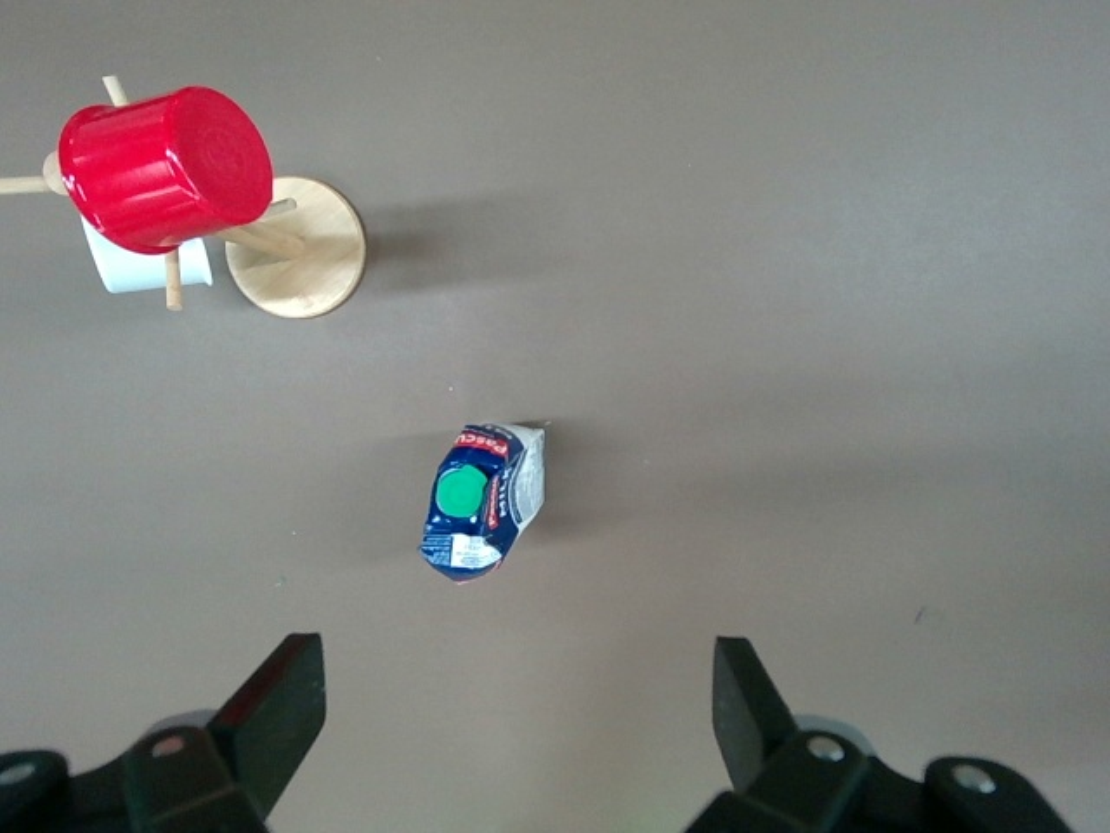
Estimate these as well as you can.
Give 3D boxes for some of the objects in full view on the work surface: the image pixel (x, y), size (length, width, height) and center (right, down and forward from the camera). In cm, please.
- blue snack package: [489, 485], [9.7, 7.4, 19.3], [-4.5, 5.2, 54.2] cm

